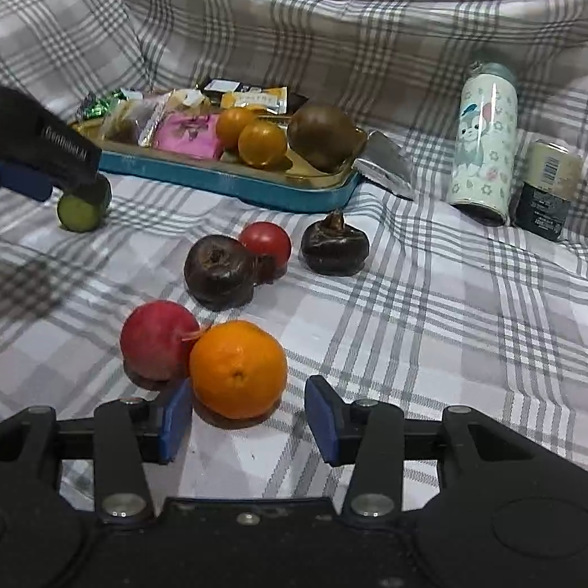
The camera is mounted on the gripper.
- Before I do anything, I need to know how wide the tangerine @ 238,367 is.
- 42 millimetres
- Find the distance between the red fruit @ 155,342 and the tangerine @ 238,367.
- 41 millimetres
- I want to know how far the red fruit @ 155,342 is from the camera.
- 181 millimetres
